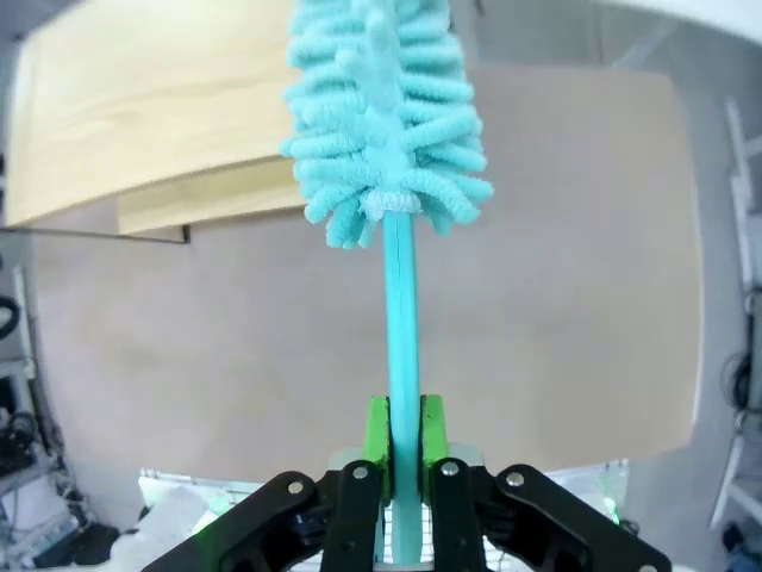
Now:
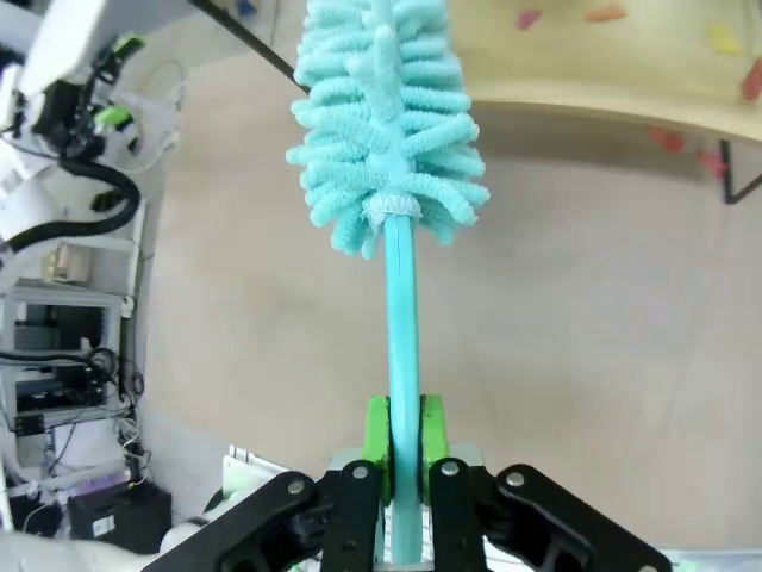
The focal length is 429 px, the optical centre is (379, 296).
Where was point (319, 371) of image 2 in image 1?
[176, 401]
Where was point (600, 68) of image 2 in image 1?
[282, 173]
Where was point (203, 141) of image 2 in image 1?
[53, 239]
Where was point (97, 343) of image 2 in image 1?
[13, 410]
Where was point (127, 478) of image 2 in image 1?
[76, 525]
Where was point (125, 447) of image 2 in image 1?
[65, 497]
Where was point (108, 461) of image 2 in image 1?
[55, 515]
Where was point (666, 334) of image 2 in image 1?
hidden
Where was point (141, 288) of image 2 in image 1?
[37, 349]
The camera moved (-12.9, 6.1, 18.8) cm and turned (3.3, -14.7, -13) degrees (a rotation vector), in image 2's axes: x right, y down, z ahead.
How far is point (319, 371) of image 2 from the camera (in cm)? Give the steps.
Match in image 1: (176, 401)
Lens distortion: too large to triangulate
Depth by eye ≈ 52.0 cm
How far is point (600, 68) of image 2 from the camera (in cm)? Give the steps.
Match in image 1: (282, 173)
Lens distortion: too large to triangulate
Depth by eye ≈ 26.2 cm
